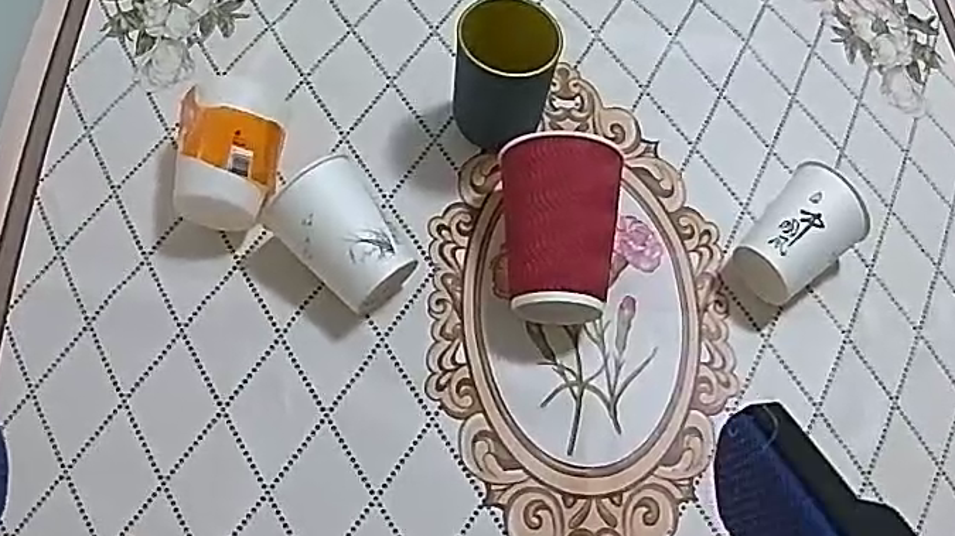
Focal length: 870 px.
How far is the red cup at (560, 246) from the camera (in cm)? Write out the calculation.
Real span ≈ 12.7 cm
Endpoints: (560, 132), (560, 324)
Span in the image = 324 - 132 = 192 px
Distance from the camera = focal length × real span / span in the image = 870 × 12.7 / 192 = 57.5 cm
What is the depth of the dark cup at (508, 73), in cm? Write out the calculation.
Real span ≈ 6.8 cm
Endpoints: (454, 70), (552, 77)
Span in the image = √((552 - 454)² + (77 - 70)²) = 98 px
Distance from the camera = focal length × real span / span in the image = 870 × 6.8 / 98 = 60.4 cm
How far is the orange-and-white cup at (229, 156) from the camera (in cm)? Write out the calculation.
Real span ≈ 11.0 cm
Endpoints: (224, 231), (235, 75)
Span in the image = √((235 - 224)² + (231 - 75)²) = 156 px
Distance from the camera = focal length × real span / span in the image = 870 × 11.0 / 156 = 61.3 cm
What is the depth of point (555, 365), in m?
0.57
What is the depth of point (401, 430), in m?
0.55
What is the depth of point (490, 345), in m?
0.58
